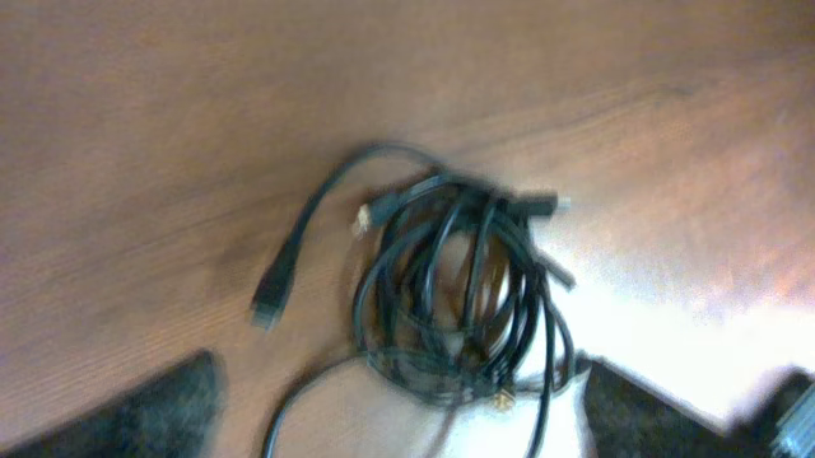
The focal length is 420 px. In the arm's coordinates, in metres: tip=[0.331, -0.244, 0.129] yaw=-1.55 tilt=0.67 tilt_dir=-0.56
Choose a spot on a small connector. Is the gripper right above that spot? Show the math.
Small connector: at (270, 298)
Going straight down, the gripper lands at: (301, 312)
Gap right in the picture ~ -0.018 m
Gap up in the picture ~ 0.009 m
Picture right, in the arm's axes = (cos(yaw), sin(yaw)) = (cos(-1.55), sin(-1.55)) = (0.021, -1.000)
Picture up, in the arm's axes = (-sin(yaw), cos(yaw)) = (1.000, 0.021)
Move = gap right * picture right + gap up * picture up = -0.018 * (0.021, -1.000) + 0.009 * (1.000, 0.021) = (0.009, 0.018) m
New position = tip + move = (0.331, -0.244) + (0.009, 0.018) = (0.340, -0.226) m
Length of the move = sqrt(0.009**2 + 0.018**2) = 0.02012 m
Lined up (within 0.02 m)? 0.02012 >= 0.02, so no
